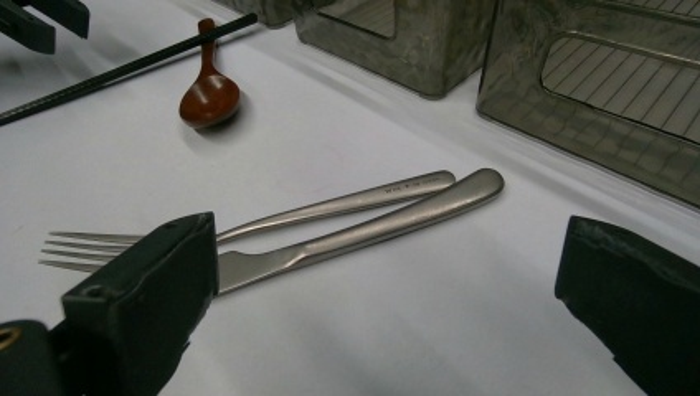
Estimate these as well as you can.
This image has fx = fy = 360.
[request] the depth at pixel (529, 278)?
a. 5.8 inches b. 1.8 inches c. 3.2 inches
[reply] a
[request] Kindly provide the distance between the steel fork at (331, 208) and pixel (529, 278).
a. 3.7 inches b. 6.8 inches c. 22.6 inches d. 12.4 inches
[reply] a
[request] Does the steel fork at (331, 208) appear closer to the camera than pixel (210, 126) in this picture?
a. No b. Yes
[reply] b
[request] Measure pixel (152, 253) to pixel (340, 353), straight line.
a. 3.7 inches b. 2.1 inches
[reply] a
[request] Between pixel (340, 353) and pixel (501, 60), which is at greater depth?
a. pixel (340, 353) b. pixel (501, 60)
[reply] b
